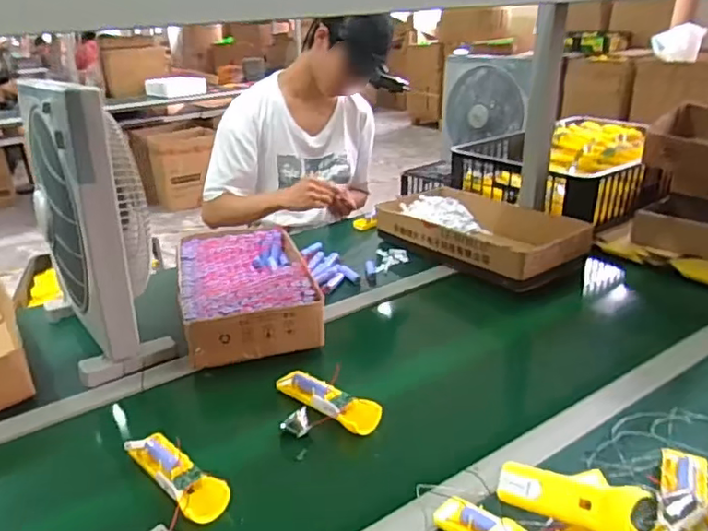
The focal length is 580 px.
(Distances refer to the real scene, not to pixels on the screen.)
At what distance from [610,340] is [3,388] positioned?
116.5 cm

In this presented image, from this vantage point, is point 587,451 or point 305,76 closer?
point 587,451

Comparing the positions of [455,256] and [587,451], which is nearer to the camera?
[587,451]

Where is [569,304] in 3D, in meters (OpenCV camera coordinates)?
(0.474, 0.087, 1.309)

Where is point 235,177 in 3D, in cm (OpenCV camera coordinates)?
(-30.6, -22.7, 150.5)

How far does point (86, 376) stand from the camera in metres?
0.853

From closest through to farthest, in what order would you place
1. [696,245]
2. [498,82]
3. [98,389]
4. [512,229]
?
[98,389], [696,245], [512,229], [498,82]

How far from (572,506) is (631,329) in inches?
31.91

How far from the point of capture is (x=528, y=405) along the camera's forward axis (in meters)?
1.436

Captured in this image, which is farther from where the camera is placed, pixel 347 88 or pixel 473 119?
pixel 473 119

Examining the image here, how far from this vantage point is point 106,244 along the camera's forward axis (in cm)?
79.1

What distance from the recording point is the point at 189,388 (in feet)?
2.895

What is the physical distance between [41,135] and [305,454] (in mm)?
579

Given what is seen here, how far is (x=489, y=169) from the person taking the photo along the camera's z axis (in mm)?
1413

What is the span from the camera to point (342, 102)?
62.04 inches

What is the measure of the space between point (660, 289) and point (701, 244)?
0.109 meters

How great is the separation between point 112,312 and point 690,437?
30.09 inches

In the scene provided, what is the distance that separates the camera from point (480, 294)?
115.2 centimetres

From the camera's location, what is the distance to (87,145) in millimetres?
732

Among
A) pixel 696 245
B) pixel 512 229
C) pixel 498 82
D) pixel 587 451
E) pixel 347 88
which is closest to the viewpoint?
pixel 587 451

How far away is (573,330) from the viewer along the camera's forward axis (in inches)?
54.14

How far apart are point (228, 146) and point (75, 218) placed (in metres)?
0.750

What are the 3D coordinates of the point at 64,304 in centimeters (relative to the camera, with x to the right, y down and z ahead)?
(-53.9, 7.3, 106.3)
